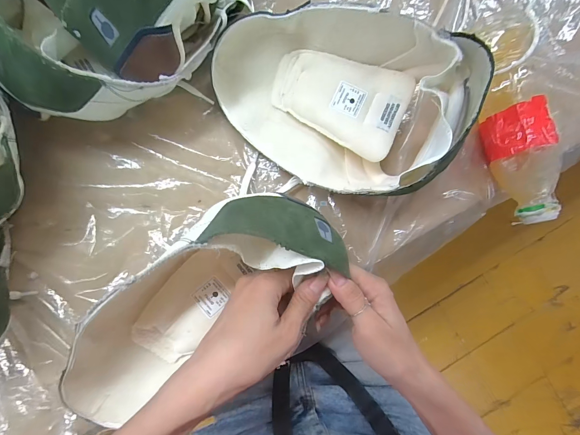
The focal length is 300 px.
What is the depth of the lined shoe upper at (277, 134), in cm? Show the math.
Endpoints: (211, 83), (491, 83)
Real size ~ 26.4 cm
Apparent size = 491 - 211 = 280 px
Distance from the camera = focal length * real size / apparent size = 300 * 26.4 / 280 = 28.3 cm
